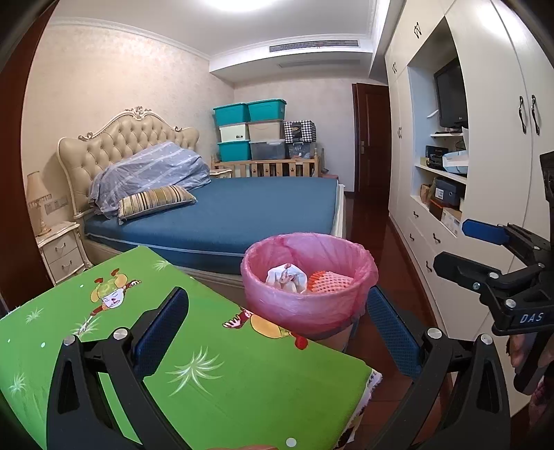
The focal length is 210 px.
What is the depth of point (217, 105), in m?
3.307
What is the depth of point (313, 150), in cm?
303.8
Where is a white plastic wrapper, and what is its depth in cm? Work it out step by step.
Pixel: (285, 277)
Edges: (268, 271), (307, 283)
Apparent size = √((307 - 268)² + (283 - 271)²) = 41 px
Real size ≈ 6.8 cm
Distance from the camera = focal length · real size / apparent size = 210 · 6.8 / 41 = 34.8 cm
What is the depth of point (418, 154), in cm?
155.4
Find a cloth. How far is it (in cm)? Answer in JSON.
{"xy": [162, 164], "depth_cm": 167.8}
